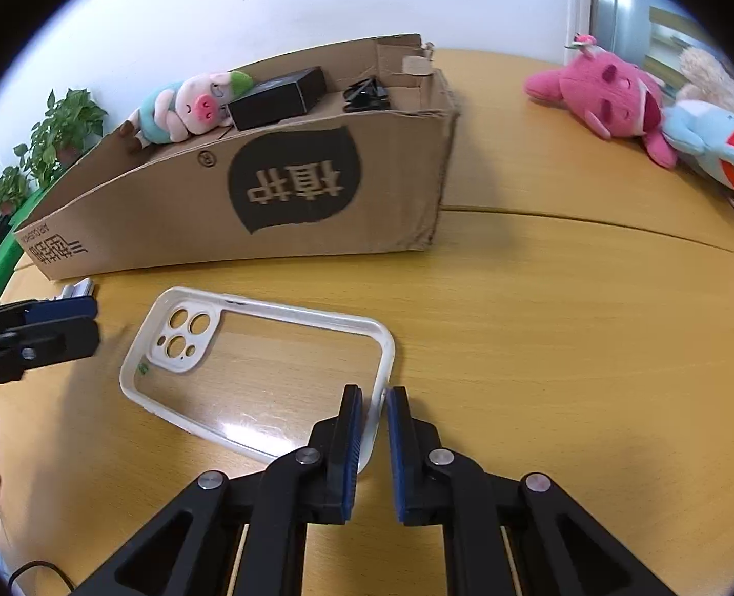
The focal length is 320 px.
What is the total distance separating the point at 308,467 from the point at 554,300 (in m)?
0.143

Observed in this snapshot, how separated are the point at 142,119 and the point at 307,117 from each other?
10.51 inches

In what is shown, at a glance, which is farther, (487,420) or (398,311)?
(398,311)

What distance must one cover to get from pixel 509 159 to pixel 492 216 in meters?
0.089

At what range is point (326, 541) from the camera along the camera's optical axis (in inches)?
3.71

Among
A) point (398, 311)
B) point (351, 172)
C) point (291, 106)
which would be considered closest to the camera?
point (351, 172)

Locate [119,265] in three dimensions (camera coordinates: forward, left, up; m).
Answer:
(0.196, 0.201, 0.029)

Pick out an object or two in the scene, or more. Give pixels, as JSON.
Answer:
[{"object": "light blue plush", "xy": [716, 143]}, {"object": "pink plush", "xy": [609, 97]}, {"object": "clear phone case", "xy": [255, 366]}]

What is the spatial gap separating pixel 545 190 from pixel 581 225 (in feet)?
0.137

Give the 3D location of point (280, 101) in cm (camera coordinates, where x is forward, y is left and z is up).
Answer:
(30.6, 10.2, 23.1)

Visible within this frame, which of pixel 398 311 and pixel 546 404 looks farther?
pixel 398 311

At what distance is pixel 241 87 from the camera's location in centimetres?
33.6

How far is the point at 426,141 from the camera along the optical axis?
0.115m

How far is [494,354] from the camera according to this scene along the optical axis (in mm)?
134

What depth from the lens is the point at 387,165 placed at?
0.125 m

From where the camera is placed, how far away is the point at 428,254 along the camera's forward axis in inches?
6.88

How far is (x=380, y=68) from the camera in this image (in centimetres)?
34.7

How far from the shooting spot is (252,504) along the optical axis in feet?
0.201
